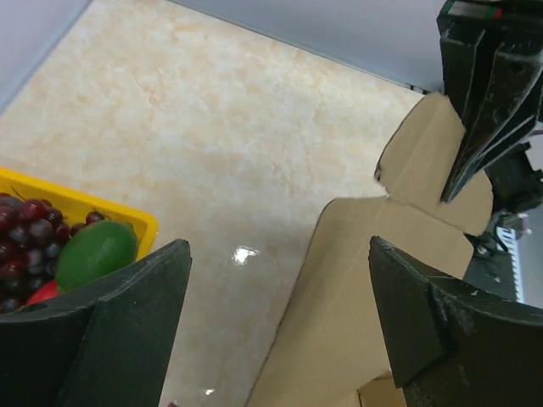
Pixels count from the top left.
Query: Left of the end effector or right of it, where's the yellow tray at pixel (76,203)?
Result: left
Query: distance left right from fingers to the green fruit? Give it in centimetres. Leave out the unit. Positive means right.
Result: -17.2
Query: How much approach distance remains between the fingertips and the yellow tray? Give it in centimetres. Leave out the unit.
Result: 16.7
